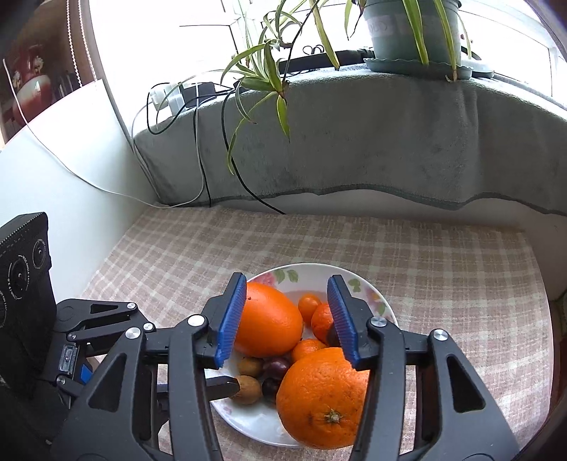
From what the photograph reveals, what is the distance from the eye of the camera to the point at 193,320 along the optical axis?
0.077 m

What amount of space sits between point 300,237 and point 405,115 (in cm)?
21.1

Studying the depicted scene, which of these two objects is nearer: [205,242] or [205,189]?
[205,242]

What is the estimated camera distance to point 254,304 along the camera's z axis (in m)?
0.163

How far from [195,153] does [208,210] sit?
117 mm

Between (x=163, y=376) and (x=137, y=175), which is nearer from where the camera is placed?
(x=163, y=376)

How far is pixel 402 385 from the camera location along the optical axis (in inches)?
1.67

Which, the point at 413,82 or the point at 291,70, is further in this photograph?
the point at 291,70

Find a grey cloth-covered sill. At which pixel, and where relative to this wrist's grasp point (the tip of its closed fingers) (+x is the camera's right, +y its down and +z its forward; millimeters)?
(354, 142), offset (85, -137, 117)

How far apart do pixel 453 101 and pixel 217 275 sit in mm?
366

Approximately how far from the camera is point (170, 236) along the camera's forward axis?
0.391 metres

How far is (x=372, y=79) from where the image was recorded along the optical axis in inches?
7.33

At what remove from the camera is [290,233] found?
31.8 centimetres

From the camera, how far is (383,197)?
0.280m

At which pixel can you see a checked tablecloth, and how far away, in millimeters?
(443, 270), 203 millimeters

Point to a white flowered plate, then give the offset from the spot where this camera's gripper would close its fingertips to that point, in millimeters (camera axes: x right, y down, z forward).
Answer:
(376,301), offset (81, 33, 46)

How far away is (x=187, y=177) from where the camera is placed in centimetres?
42.6

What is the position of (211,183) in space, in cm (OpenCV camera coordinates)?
(-14.5, -8.0, 40.5)

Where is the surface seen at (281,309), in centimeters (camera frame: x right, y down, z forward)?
(-0.3, 6.7, 16.5)

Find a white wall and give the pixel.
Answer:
(65,207)

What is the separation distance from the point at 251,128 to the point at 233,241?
0.572 feet
